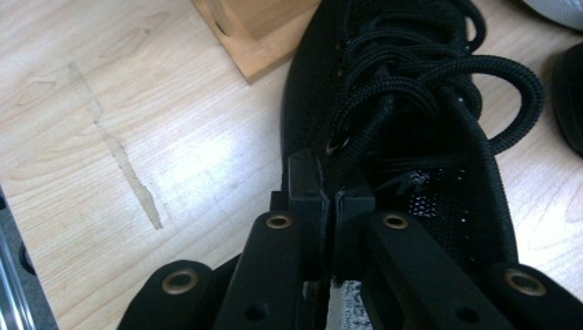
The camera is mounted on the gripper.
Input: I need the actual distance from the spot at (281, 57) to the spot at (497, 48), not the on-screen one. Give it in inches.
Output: The direct distance between the spot at (281, 57) and the spot at (497, 48) works out to 5.8 in.
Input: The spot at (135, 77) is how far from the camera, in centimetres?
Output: The depth of the spot at (135, 77) is 21.9 cm.
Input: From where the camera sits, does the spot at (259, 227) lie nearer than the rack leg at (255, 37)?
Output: yes
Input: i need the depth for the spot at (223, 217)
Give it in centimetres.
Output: The spot at (223, 217) appears at a camera distance of 18.7 cm.
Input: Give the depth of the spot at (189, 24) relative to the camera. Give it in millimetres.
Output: The depth of the spot at (189, 24) is 226 mm.
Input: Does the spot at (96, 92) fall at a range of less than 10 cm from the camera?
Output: no
